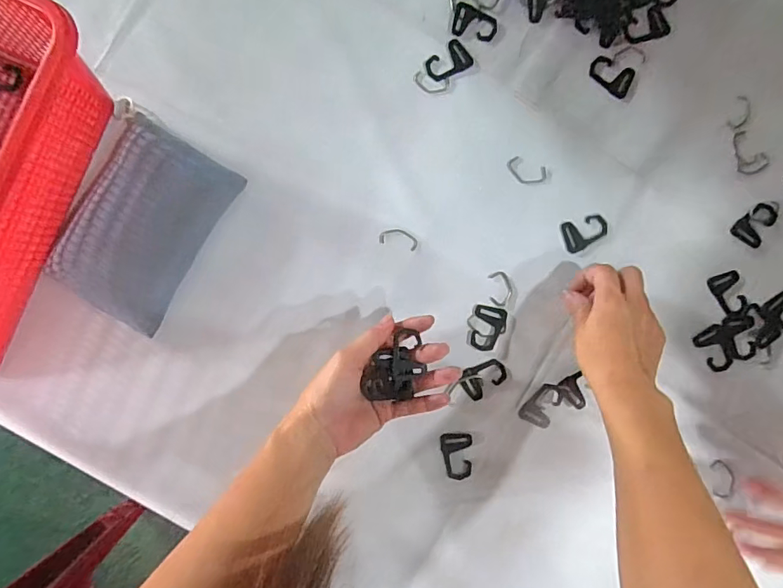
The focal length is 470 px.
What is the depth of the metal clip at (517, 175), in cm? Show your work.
Edge pixels: (506, 164), (546, 180)
True size ≈ 4.1 cm
Size in pixels = √((546 - 506)² + (180 - 164)²) = 43 px
Depth = focal length · true size / size in pixels = 470 · 4.1 / 43 = 44.8 cm
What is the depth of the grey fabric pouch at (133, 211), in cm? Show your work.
Edge pixels: (189, 143), (90, 304)
True size ≈ 16.8 cm
Size in pixels = √((189 - 90)² + (304 - 143)²) = 189 px
Depth = focal length · true size / size in pixels = 470 · 16.8 / 189 = 41.8 cm
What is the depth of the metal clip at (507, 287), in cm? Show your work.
Edge pixels: (500, 270), (500, 306)
True size ≈ 3.4 cm
Size in pixels = 306 - 270 = 36 px
Depth = focal length · true size / size in pixels = 470 · 3.4 / 36 = 44.4 cm
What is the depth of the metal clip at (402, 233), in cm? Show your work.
Edge pixels: (378, 235), (418, 244)
True size ≈ 3.8 cm
Size in pixels = √((418 - 378)² + (244 - 235)²) = 41 px
Depth = focal length · true size / size in pixels = 470 · 3.8 / 41 = 43.6 cm
